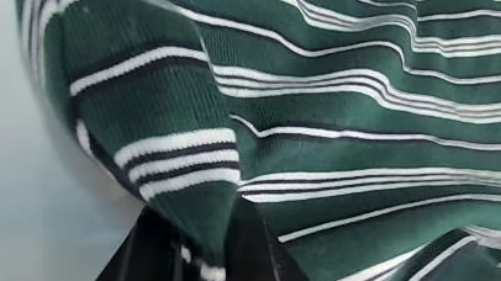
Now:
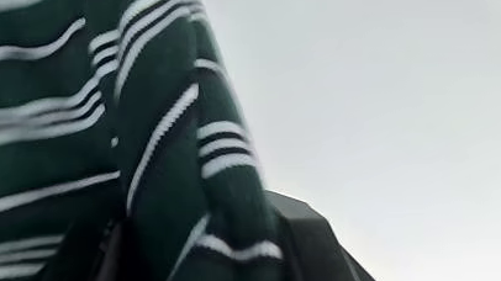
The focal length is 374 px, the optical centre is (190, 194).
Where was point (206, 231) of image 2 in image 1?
moved
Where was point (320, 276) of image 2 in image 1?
on the gripper
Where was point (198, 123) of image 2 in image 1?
moved
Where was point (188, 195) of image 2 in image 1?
moved
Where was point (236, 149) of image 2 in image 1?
moved
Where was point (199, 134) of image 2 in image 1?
moved
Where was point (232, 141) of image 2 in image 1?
moved
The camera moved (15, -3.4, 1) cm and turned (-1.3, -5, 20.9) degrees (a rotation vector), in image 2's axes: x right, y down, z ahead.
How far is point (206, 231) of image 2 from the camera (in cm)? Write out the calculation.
Match in image 1: it moved, so can't triangulate
Depth by eye ≈ 6.9 cm
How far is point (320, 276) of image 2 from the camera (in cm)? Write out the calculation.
Match in image 1: it moves with the camera, so can't triangulate
Depth by eye ≈ 6.0 cm
